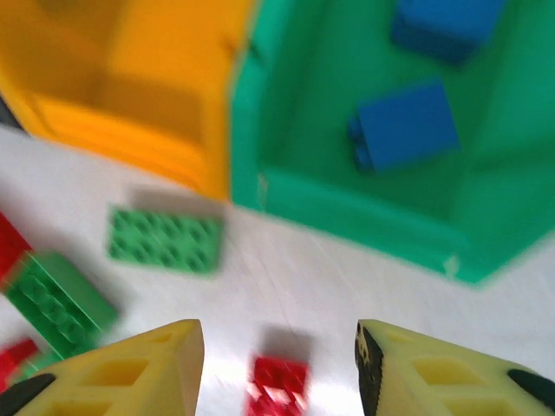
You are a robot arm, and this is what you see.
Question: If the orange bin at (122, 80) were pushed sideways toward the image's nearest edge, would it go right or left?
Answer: left

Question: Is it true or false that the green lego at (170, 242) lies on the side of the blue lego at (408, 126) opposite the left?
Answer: false

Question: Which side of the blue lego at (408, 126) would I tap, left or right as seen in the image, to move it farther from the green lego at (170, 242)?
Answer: left

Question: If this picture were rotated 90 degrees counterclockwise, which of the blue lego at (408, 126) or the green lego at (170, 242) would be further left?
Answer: the blue lego

